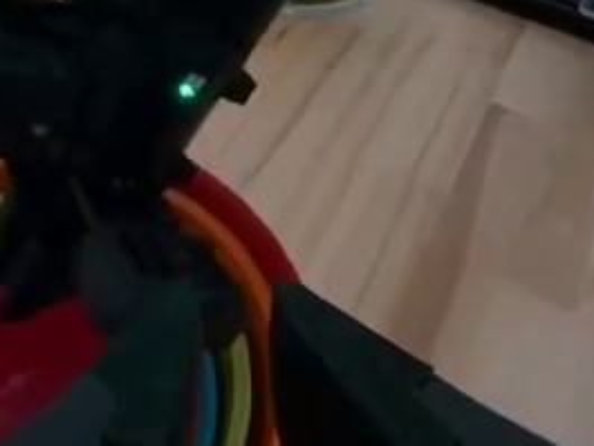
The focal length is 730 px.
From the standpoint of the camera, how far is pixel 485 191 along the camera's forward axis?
0.535 meters

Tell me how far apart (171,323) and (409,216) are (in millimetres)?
431

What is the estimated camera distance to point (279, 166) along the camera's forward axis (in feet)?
1.697

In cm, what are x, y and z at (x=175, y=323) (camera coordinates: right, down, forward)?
(-1.5, 1.2, 8.8)

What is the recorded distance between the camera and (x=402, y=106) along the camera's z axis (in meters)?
0.577

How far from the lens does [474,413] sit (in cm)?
7.1

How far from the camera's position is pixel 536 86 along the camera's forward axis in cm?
61.7

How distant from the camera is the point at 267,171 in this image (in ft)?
1.681

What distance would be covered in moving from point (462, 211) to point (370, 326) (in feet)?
0.394

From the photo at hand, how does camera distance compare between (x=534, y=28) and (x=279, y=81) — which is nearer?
(x=279, y=81)

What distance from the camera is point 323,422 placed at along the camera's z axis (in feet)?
0.271

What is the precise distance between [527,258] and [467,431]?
0.456 m

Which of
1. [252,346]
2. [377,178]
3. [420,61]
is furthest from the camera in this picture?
[420,61]

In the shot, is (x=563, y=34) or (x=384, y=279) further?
(x=563, y=34)

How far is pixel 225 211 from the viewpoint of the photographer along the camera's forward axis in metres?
0.353

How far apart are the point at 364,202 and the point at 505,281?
0.335 feet

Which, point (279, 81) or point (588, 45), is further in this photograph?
point (588, 45)

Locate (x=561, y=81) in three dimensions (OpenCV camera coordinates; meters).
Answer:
(0.213, -0.116, 0.626)

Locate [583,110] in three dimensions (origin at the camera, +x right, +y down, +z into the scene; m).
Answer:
(0.223, -0.089, 0.608)

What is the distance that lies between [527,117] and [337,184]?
0.177 metres

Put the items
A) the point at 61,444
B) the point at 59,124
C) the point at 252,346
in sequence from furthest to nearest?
the point at 252,346, the point at 59,124, the point at 61,444

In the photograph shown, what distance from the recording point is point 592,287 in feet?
1.633
